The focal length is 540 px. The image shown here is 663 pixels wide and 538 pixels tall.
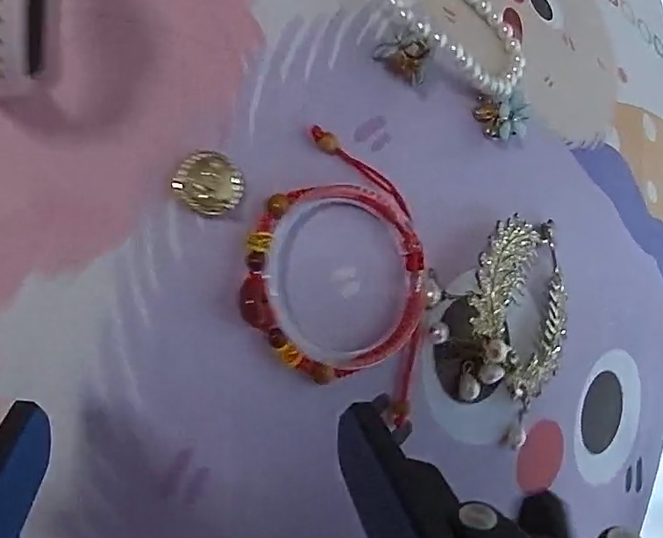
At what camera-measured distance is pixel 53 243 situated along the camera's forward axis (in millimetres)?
134

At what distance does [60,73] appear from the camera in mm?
138

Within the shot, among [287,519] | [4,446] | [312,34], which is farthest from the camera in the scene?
[312,34]

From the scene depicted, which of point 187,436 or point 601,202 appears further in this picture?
point 601,202

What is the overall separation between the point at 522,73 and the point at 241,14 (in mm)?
132

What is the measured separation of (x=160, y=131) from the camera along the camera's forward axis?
151mm

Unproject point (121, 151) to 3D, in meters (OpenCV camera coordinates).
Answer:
(-0.060, -0.035, 0.145)

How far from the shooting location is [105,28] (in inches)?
5.74

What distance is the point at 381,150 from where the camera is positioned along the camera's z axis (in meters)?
0.19

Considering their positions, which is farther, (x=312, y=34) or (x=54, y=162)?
(x=312, y=34)

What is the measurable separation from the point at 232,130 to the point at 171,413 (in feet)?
0.29

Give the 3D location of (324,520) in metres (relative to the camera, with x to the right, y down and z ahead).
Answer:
(0.001, 0.082, 0.165)

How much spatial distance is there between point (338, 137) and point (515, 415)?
130 millimetres

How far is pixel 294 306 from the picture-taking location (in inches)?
6.52

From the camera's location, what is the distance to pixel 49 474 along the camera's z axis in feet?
0.41

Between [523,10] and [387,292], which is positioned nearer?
[387,292]

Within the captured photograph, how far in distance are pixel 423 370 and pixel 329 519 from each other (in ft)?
0.20

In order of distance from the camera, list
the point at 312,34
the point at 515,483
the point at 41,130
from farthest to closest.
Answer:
1. the point at 515,483
2. the point at 312,34
3. the point at 41,130

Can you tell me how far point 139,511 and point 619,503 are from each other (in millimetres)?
252

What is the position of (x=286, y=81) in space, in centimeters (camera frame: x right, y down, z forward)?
(-1.3, -6.2, 17.3)

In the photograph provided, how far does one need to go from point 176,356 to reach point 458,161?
0.13 metres

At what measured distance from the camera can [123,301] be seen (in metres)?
0.14

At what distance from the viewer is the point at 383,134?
0.19m
